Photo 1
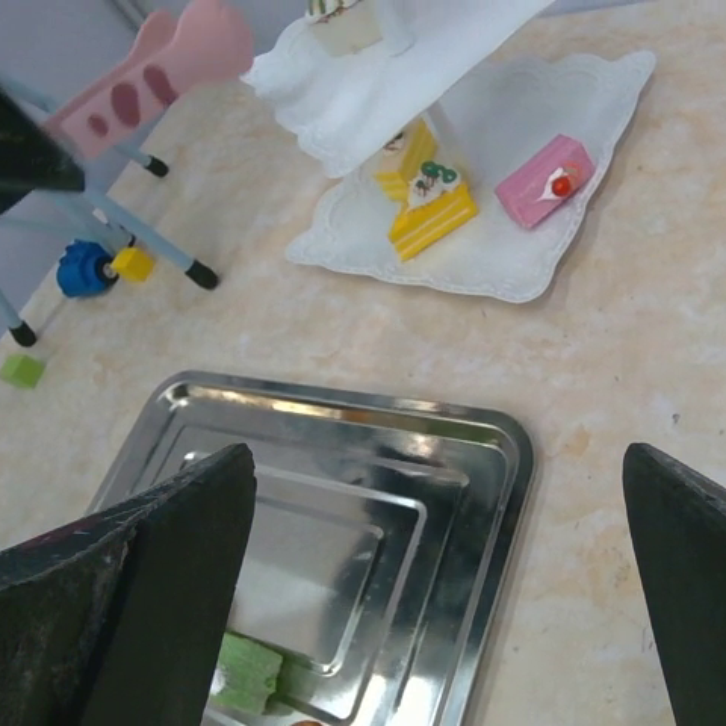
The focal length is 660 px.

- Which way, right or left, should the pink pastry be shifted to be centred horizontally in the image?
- left
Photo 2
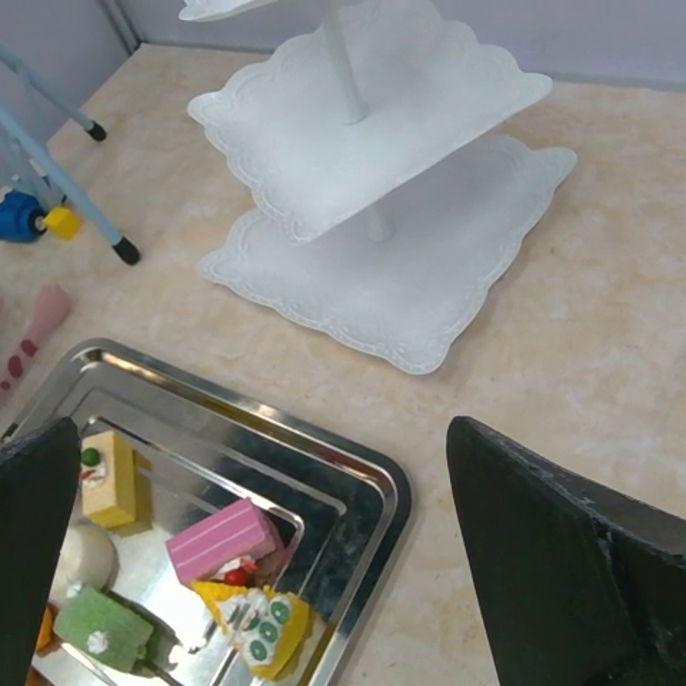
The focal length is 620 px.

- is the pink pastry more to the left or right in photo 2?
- left
